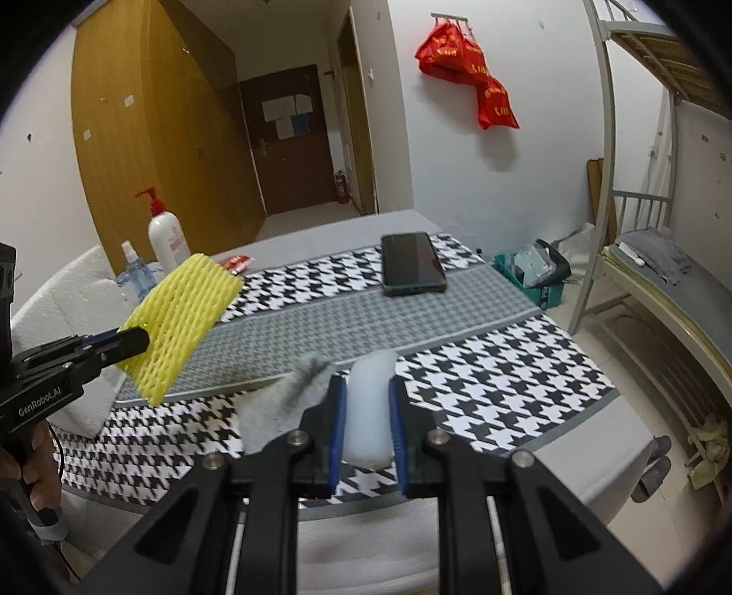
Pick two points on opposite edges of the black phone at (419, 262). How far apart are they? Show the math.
True size ~ 7.6 cm
Edges: (382, 266), (440, 261)
Apparent size = sqrt((440 - 382)**2 + (266 - 261)**2) = 58 px
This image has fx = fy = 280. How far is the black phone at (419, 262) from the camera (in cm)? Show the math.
Depth = focal length * true size / apparent size = 280 * 7.6 / 58 = 36.7 cm
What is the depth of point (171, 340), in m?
0.16
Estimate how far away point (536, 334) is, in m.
0.24
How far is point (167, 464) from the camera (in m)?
0.17
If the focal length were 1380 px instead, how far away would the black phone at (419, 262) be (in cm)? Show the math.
Depth = focal length * true size / apparent size = 1380 * 7.6 / 58 = 180.8 cm
